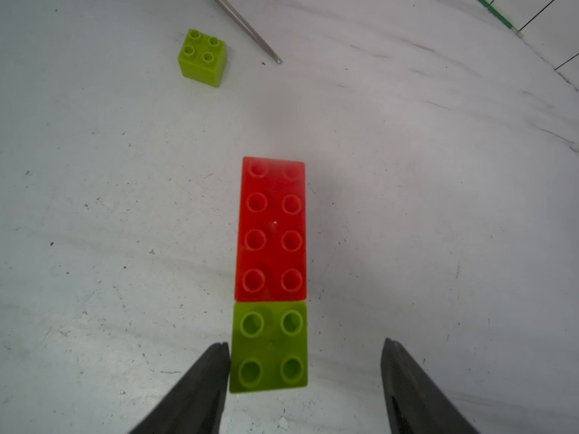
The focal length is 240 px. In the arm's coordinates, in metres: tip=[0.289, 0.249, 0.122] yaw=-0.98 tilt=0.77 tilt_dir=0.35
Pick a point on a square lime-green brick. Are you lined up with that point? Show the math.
Square lime-green brick: at (269, 324)
Spot straight below the gripper: (306, 355)
Offset right in the picture ≈ -0.015 m
Offset up in the picture ≈ 0.010 m
Picture right, in the arm's axes = (cos(yaw), sin(yaw)) = (cos(-0.98), sin(-0.98)) = (0.557, -0.830)
Picture up, in the arm's axes = (-sin(yaw), cos(yaw)) = (0.830, 0.557)
Move = offset right × picture right + offset up × picture up = -0.015 × (0.557, -0.830) + 0.010 × (0.830, 0.557) = (0.000, 0.018) m
New position = tip + move = (0.289, 0.249) + (0.000, 0.018) = (0.289, 0.267) m
Distance to move = √(0.000² + 0.018²) = 0.018 m
Lined up (within 0.02 m)? 0.018 < 0.02, so yes
